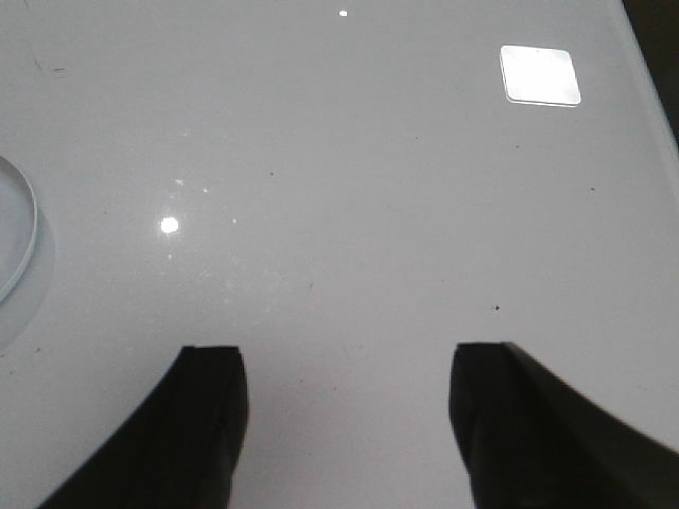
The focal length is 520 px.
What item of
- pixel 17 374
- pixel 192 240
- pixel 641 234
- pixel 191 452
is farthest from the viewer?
pixel 641 234

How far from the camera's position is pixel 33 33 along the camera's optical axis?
0.524m

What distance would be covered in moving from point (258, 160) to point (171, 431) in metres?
0.400

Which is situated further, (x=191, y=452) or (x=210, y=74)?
(x=210, y=74)

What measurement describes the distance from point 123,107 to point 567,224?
1.368ft

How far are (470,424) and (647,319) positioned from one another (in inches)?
15.68

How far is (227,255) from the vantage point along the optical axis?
1.388 ft

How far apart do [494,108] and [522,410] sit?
480 millimetres

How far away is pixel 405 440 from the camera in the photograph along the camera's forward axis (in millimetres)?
366

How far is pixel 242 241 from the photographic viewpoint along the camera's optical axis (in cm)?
43.0

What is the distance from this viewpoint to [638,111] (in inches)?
21.37

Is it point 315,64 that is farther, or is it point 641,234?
point 315,64

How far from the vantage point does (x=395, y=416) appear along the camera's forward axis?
373mm

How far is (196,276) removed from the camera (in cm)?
41.2

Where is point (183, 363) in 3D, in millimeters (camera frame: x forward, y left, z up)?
(108, 31, -25)

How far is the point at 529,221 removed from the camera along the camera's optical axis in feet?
1.524

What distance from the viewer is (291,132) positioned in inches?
19.31

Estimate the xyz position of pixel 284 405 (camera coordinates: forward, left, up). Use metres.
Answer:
(0.370, 0.036, -0.115)

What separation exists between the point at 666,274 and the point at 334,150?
0.307m

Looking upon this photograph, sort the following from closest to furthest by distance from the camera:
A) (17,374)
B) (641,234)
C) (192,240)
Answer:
(17,374) < (192,240) < (641,234)

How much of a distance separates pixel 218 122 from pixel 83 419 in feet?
0.898

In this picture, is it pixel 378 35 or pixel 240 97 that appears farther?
pixel 378 35

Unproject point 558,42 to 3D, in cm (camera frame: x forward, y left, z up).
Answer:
(58.6, -24.7, 22.1)
